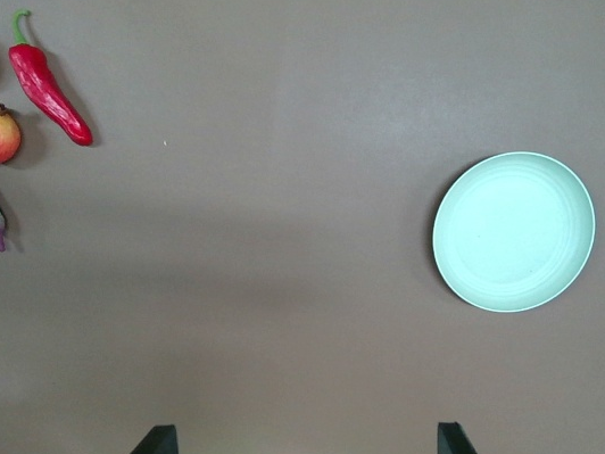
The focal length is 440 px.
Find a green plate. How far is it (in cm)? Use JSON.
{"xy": [514, 231], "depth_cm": 63.0}
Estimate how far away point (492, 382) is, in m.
0.691
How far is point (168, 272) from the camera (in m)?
0.650
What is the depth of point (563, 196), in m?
0.615
